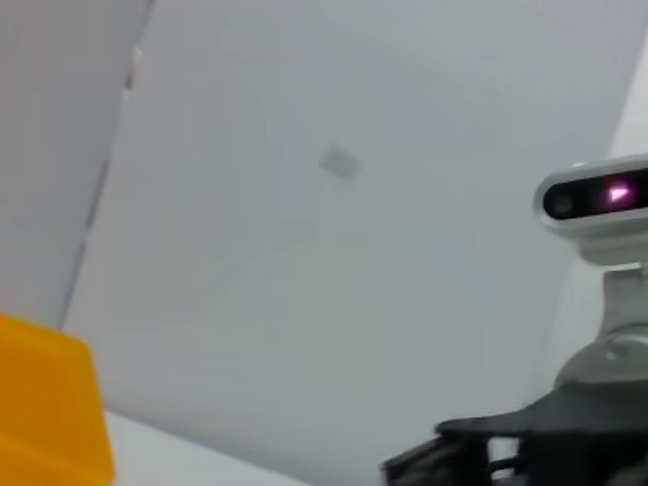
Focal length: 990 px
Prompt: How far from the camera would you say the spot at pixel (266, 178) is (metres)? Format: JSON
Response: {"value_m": 0.856}

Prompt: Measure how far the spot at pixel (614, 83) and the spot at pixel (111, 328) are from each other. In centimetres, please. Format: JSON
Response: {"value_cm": 46.7}

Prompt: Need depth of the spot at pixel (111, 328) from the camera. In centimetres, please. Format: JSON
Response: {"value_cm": 87.4}

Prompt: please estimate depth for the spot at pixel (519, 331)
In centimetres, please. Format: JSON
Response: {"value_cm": 83.2}

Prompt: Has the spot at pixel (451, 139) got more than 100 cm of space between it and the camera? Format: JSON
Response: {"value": false}

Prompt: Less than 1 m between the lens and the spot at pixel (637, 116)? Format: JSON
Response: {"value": false}

